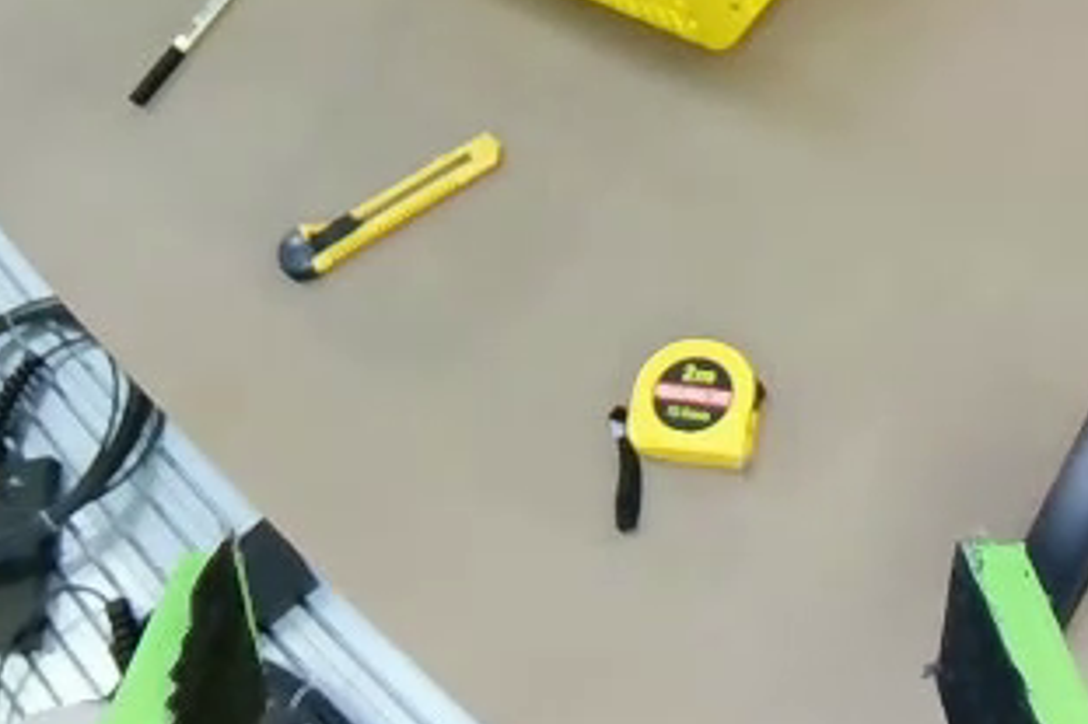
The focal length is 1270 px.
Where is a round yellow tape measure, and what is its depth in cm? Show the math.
Location: (697, 393)
Endpoints: (620, 453), (757, 376)
Size in the image = sqrt((757 - 620)**2 + (453 - 376)**2) = 157 px
True size ~ 7.6 cm
Distance = focal length * true size / size in the image = 1270 * 7.6 / 157 = 61.5 cm
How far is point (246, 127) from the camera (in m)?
0.81
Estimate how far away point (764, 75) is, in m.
0.70
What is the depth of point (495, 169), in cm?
72.7
